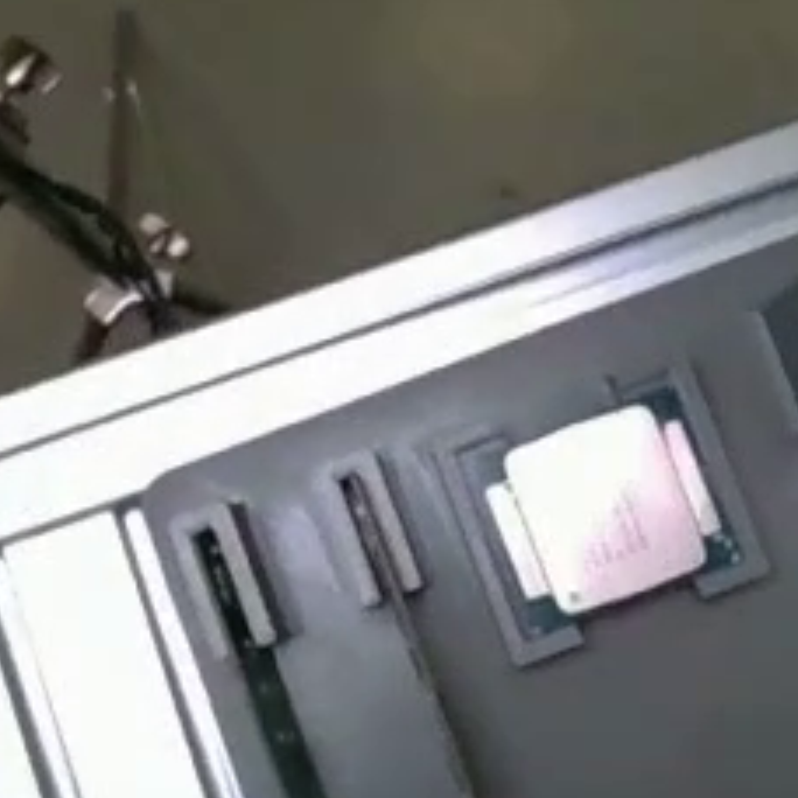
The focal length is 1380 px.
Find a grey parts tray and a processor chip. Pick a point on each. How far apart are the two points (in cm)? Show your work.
Grey parts tray: at (715, 733), depth ≈ 33.2 cm
Processor chip: at (607, 530), depth ≈ 32.3 cm
Gap across the image ≈ 5.6 cm
Depth gap = 33.2 - 32.3 = 0.9 cm
Straight-line distance = √(gap across the image² + depth gap²) = √(5.6² + 0.9²) = 5.7 cm
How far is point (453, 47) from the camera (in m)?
1.233
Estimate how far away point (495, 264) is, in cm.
35.2
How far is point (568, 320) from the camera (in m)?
0.342
